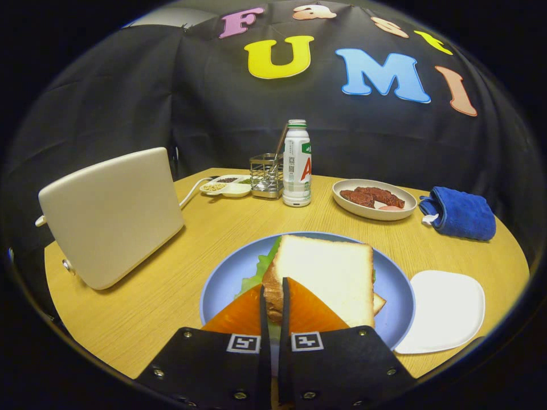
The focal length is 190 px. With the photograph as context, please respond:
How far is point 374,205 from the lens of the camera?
37.2 centimetres

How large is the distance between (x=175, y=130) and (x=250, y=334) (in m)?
1.122

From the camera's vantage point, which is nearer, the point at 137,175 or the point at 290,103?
the point at 137,175

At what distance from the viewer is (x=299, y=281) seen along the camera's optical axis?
135 millimetres

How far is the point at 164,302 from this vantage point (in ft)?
0.504

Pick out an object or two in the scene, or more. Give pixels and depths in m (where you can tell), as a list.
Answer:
- wood-grain table [159,285]: 0.178 m
- top bread slice [328,273]: 0.139 m
- round blue plate [396,285]: 0.143 m
- empty white tray [444,310]

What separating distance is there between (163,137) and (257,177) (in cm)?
75.6

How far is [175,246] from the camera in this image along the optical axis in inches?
10.15

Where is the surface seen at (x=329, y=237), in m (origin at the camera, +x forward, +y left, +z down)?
(0.227, -0.071, 0.047)

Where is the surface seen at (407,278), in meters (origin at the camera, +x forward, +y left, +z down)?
(0.136, -0.133, 0.082)

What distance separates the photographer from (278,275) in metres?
0.142

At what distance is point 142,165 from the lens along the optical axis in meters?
0.195

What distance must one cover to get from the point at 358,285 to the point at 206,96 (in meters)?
0.996

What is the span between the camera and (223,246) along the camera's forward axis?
262 millimetres

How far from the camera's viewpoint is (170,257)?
232 mm

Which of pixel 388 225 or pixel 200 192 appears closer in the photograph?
pixel 388 225

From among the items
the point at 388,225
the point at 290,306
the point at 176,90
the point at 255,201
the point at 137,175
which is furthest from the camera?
the point at 176,90
